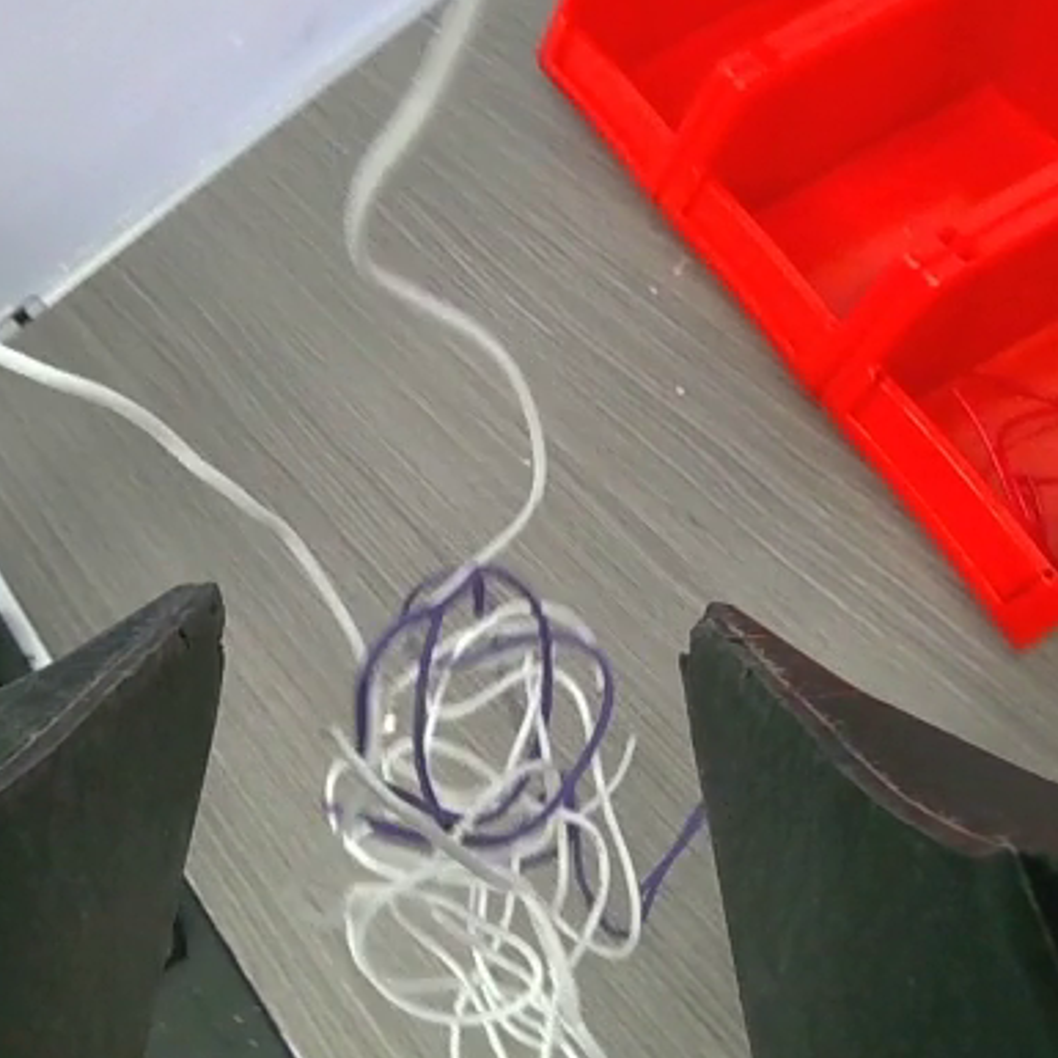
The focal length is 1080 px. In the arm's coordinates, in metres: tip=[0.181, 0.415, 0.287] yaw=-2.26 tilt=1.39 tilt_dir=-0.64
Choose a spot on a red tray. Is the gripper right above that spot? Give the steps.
Red tray: at (1009, 218)
Where the gripper would land: (656, 907)
Offset right in the picture: about 0.149 m
Offset up in the picture: about 0.209 m
Picture right, in the arm's axes = (cos(yaw), sin(yaw)) = (cos(-2.26), sin(-2.26)) = (-0.636, -0.772)
Picture up, in the arm's axes = (-sin(yaw), cos(yaw)) = (0.772, -0.636)
Move = offset right * picture right + offset up * picture up = 0.149 * (-0.636, -0.772) + 0.209 * (0.772, -0.636) = (0.067, -0.248) m
Goal = tip + move = (0.181, 0.415) + (0.067, -0.248) = (0.248, 0.167) m
Length of the move = sqrt(0.067^2 + (-0.248)^2) = 0.257 m
Lined up (within 0.02 m)? 0.257 >= 0.02, so no
